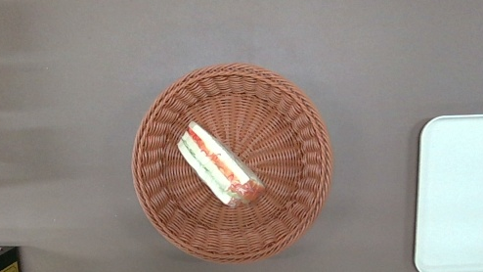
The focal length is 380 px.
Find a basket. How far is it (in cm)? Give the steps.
Location: (243, 104)
Edge pixels: (175, 244), (289, 82)
Span in the image = √((289 − 175)² + (244 − 82)²) = 198 px
Actual span ≈ 28.9 cm
Distance from the camera = focal length × actual span / span in the image = 380 × 28.9 / 198 = 55.5 cm
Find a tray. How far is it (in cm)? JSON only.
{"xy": [478, 192], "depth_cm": 60.7}
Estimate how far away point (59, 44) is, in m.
0.58
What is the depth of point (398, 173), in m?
0.61
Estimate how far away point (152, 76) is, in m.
0.59
